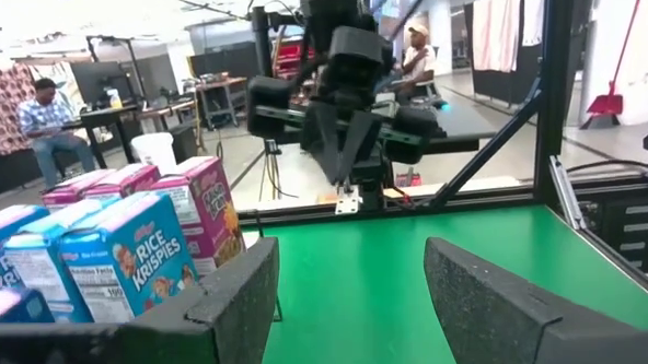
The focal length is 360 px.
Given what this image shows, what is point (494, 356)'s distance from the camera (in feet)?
0.233

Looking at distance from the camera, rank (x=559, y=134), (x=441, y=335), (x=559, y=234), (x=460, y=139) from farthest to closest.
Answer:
(x=460, y=139) > (x=559, y=134) > (x=559, y=234) > (x=441, y=335)

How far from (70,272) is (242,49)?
5286 mm

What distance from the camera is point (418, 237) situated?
0.684 meters

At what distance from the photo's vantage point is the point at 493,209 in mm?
746

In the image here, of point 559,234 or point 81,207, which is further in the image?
point 559,234

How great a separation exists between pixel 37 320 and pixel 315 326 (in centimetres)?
37.8

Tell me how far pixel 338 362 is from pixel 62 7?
18.946ft

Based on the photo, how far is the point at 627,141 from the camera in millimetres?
3315

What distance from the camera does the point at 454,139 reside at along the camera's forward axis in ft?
3.665

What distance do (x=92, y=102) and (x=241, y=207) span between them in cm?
380.4

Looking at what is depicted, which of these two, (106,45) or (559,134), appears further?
(106,45)

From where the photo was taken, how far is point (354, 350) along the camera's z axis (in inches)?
17.55

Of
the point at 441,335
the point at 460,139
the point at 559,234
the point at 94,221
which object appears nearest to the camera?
the point at 94,221

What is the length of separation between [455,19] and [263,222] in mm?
5051

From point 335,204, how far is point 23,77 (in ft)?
18.584

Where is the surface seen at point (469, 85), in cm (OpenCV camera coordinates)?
(215.4, -143.0, 529.8)

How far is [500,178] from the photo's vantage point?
88.8 cm

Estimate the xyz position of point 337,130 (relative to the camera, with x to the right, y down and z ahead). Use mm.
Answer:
(13, -48, 332)

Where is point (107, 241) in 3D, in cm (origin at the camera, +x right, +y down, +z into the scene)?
(-13.6, 3.7, 21.9)

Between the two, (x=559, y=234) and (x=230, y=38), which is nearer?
(x=559, y=234)

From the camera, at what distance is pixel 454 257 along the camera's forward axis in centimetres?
8.9

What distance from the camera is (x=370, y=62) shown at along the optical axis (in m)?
0.314
